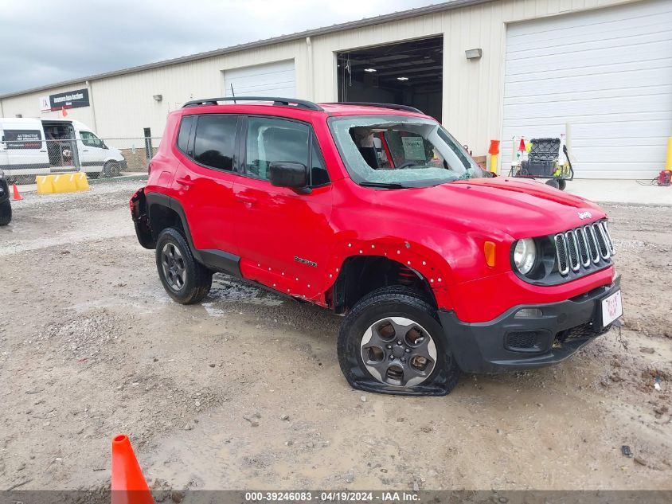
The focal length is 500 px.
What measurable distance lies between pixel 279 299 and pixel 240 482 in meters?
2.86

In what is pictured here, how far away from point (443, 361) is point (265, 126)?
2311 mm

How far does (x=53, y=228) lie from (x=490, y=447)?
9.73 meters

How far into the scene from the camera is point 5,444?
2.95m

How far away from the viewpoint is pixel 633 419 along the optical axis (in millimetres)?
2989

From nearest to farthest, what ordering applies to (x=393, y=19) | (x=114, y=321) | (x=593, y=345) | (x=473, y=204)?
(x=473, y=204), (x=593, y=345), (x=114, y=321), (x=393, y=19)

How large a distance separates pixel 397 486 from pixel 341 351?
3.43 ft

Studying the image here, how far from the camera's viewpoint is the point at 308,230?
352cm

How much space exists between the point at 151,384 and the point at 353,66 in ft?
72.2

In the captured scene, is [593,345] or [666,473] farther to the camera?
[593,345]

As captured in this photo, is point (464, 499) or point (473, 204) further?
point (473, 204)

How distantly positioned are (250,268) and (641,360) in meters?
3.11

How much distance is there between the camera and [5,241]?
8.70 m

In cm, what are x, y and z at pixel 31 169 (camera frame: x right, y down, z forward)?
(-1113, -300, 1812)

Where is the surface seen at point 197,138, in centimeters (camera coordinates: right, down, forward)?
(-130, -107, 465)

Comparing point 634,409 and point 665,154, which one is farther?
point 665,154

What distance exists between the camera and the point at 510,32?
557 inches

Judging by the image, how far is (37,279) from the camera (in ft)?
20.8

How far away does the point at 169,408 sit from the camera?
10.8 ft

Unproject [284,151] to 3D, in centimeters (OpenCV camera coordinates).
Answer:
(-40, -78, 386)

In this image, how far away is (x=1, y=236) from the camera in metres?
9.14

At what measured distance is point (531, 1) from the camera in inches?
527

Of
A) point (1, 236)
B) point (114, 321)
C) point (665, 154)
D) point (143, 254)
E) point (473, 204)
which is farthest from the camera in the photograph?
point (665, 154)
